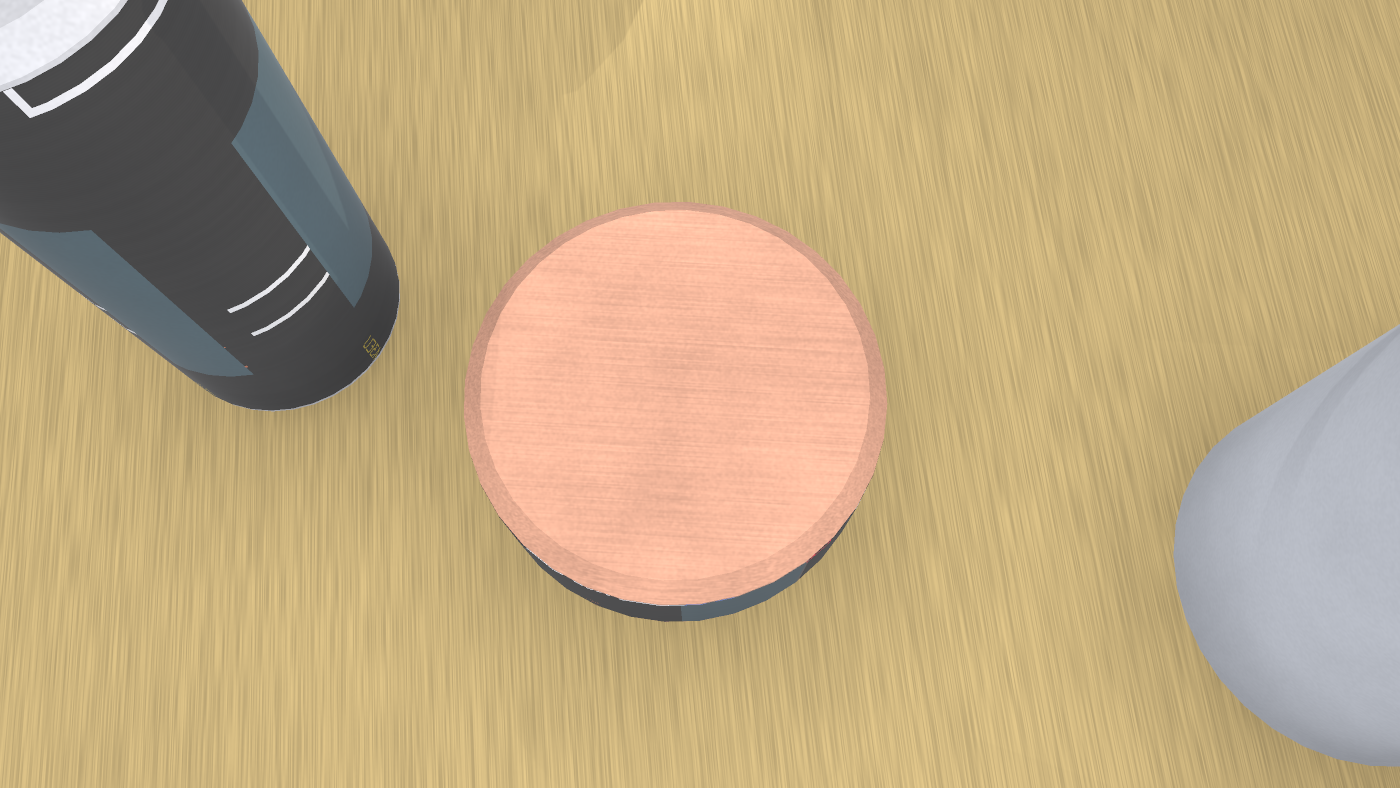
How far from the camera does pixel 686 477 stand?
22.2 centimetres

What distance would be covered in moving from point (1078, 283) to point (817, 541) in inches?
3.96

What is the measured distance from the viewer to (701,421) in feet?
0.74

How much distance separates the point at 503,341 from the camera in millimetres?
231

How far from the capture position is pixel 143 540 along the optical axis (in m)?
0.25

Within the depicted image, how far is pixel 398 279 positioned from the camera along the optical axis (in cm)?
26.7

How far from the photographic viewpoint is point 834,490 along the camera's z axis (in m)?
0.22

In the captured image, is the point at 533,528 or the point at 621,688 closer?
the point at 533,528

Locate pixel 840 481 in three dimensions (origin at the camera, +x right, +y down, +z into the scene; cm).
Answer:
(2.7, 1.7, 22.2)

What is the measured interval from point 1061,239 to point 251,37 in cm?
18.5

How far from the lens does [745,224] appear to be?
0.24 metres

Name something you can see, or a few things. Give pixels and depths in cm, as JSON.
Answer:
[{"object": "can", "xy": [675, 409], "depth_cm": 22.6}]

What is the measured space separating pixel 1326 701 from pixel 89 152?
0.23m

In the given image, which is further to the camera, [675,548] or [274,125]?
[675,548]

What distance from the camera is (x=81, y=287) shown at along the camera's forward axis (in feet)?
0.64

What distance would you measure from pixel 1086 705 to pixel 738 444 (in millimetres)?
95

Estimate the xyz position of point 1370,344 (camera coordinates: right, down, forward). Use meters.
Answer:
(0.120, -0.009, 0.206)
